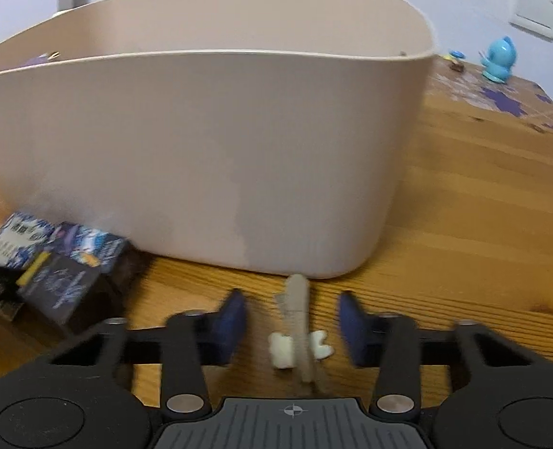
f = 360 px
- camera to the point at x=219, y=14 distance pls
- 26.1 cm.
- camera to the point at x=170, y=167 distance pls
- 12.9 cm.
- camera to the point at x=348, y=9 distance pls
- 23.5 cm.
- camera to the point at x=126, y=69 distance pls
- 9.9 cm.
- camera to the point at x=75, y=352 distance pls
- 7.6 cm.
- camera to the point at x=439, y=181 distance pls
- 24.0 cm.
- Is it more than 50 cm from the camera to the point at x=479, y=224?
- No
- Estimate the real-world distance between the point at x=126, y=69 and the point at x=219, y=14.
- I get 20.7 cm.
